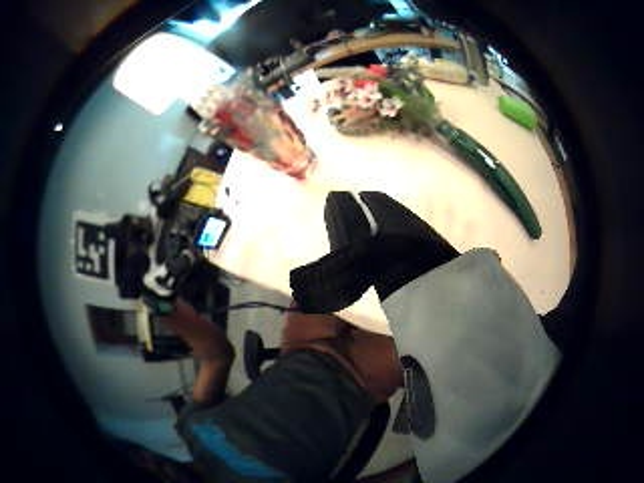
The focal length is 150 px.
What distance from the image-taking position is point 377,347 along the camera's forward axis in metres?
0.33

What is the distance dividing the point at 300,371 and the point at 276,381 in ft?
0.20

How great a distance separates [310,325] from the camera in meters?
0.46

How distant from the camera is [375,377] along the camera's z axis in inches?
11.25

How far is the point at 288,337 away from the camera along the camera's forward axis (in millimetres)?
470

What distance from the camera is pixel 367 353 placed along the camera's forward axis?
0.33m

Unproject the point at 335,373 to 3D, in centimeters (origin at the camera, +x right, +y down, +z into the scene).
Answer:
(5.6, 28.8, 30.8)

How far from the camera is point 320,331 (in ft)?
1.44

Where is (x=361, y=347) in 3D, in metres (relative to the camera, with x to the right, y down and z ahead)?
(0.131, 0.249, 0.357)

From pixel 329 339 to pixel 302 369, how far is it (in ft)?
0.41

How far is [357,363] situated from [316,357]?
10.5 centimetres

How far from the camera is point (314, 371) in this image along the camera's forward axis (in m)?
0.31

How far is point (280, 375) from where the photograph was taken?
302 mm

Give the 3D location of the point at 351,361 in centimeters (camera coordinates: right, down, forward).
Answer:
(10.0, 27.5, 33.4)

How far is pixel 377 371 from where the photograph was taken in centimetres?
29.2
